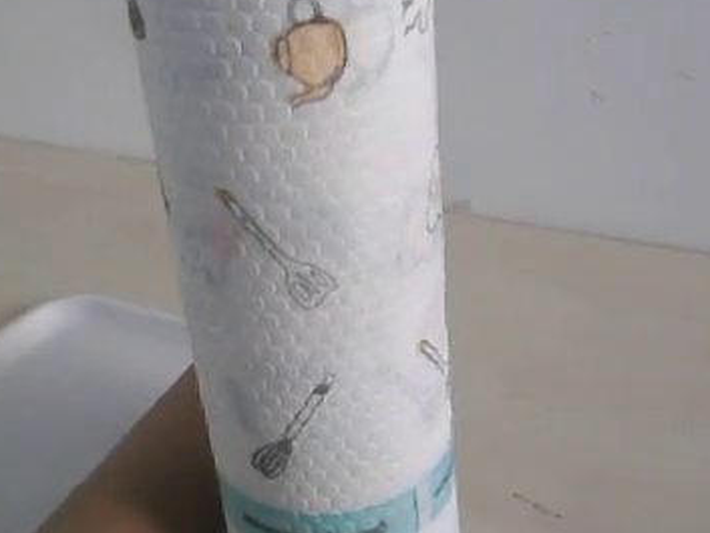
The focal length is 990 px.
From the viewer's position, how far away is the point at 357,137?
24.8cm

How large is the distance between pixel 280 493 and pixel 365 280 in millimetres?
79

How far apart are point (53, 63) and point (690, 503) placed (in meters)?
0.547

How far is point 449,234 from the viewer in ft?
2.076

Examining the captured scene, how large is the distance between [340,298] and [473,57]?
36.1cm

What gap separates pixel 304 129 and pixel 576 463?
25.0cm

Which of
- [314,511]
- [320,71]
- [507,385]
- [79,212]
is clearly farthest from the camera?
[79,212]

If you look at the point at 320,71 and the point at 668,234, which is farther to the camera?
the point at 668,234

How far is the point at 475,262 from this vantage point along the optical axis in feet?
1.965

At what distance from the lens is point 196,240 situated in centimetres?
27.1

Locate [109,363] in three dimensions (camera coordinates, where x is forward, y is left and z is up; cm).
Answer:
(50.4, 12.3, -4.8)

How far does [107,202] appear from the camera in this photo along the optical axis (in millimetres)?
686

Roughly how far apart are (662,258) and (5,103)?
0.512 metres

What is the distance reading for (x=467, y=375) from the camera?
0.496 metres

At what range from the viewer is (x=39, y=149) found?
2.545ft

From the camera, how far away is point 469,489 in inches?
16.65

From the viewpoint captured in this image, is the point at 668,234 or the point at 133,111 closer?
the point at 668,234

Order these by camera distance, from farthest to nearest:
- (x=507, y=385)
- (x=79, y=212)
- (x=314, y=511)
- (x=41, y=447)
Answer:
(x=79, y=212), (x=507, y=385), (x=41, y=447), (x=314, y=511)

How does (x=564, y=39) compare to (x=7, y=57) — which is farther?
(x=7, y=57)

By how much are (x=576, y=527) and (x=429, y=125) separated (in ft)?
0.675

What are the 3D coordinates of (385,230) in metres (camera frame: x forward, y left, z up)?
(0.265, -0.008, 0.010)

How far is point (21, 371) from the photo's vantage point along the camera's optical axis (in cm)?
49.9

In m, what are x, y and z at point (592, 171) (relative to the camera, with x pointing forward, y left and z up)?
(0.599, -0.144, 0.058)
